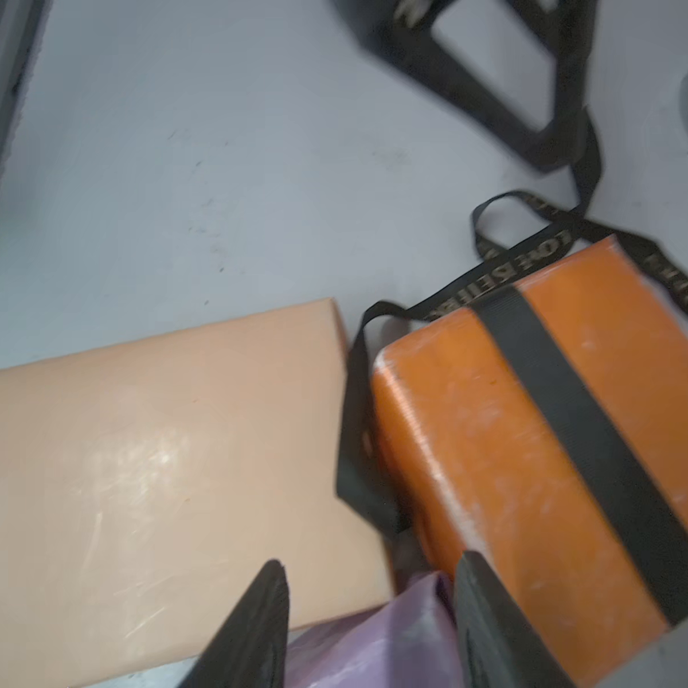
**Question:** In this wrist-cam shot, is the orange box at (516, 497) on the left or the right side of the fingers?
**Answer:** Right.

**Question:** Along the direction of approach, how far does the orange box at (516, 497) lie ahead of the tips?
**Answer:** 1.8 in.

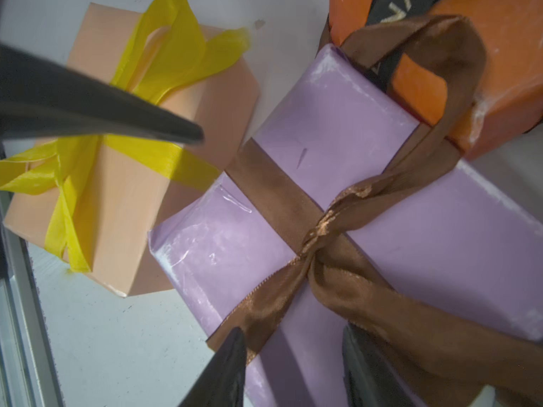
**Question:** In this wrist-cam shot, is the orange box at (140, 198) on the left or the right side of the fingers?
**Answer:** Left.

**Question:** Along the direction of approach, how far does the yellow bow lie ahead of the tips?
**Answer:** 3.2 in.

